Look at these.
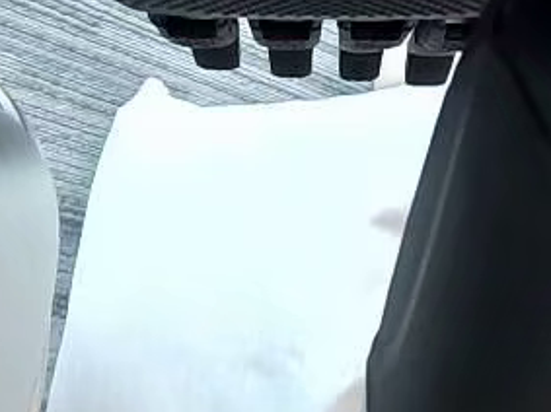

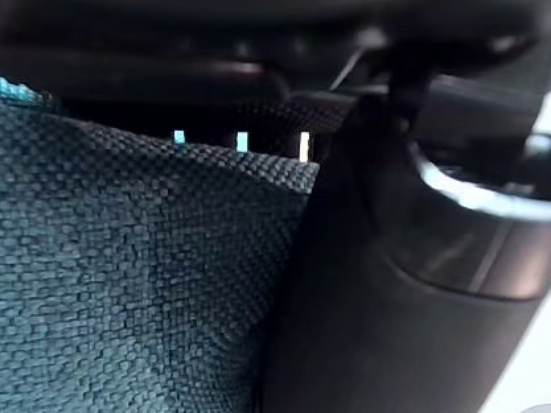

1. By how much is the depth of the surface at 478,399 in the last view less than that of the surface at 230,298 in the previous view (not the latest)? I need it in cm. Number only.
27.9
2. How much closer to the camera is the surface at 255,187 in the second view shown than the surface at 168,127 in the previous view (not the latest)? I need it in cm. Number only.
39.3
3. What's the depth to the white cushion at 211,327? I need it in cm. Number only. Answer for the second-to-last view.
34.8
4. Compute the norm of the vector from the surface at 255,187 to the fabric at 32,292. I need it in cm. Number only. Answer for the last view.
3.7
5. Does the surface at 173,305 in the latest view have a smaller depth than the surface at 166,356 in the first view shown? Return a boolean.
true
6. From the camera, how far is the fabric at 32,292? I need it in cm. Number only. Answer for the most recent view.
5.3
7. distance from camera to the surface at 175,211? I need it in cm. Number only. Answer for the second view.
6.0
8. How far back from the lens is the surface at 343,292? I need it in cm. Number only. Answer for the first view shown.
29.1
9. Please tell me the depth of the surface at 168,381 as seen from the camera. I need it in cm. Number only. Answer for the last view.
6.1
